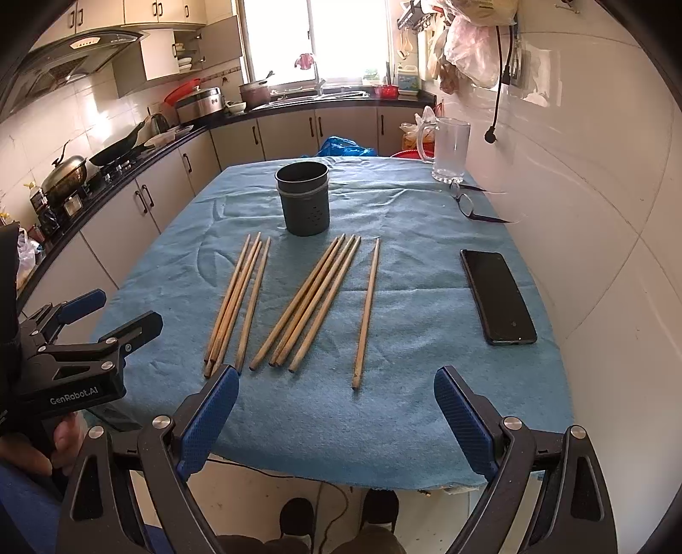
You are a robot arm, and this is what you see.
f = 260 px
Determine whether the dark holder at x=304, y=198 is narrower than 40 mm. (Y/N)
N
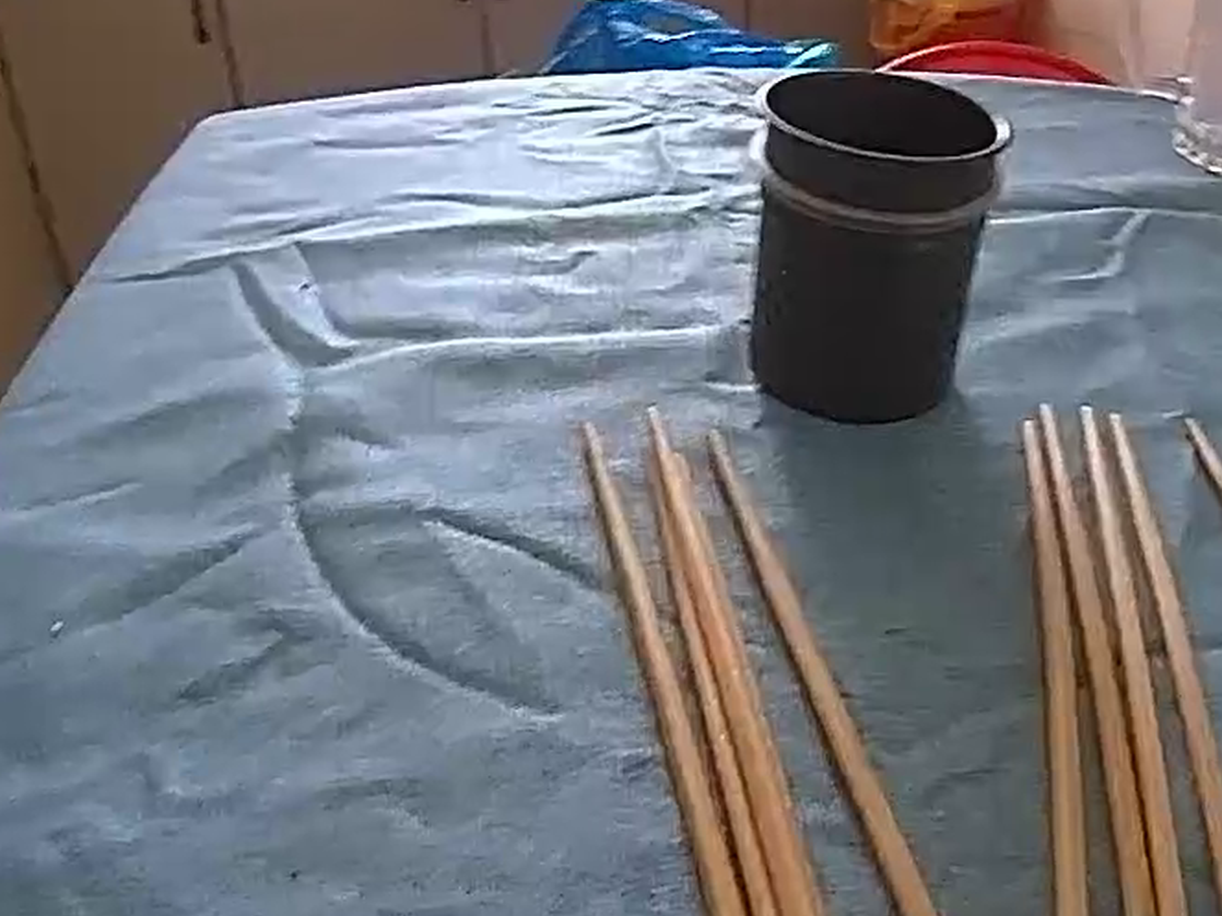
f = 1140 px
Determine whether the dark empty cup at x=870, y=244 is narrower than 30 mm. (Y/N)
N
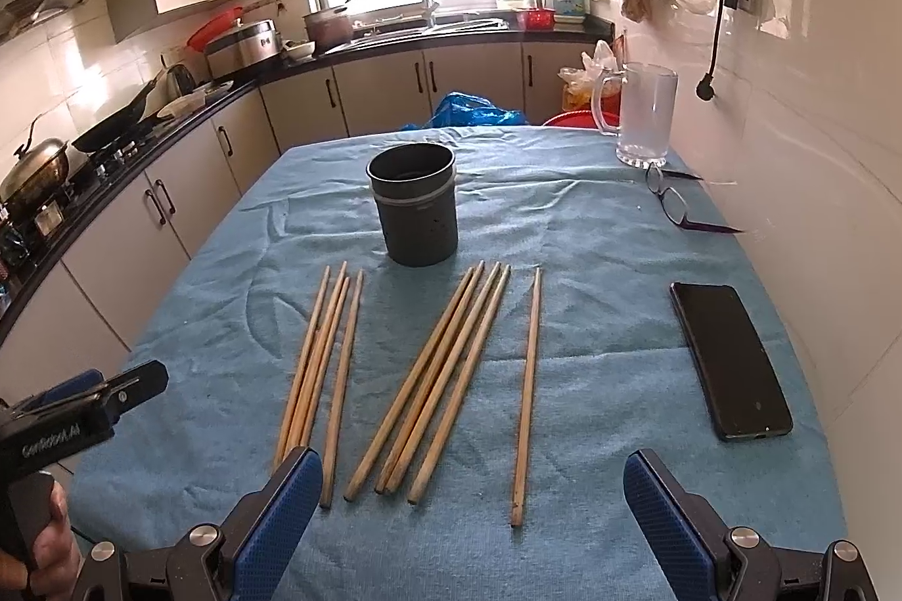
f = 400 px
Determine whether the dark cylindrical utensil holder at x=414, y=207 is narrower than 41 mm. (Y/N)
N
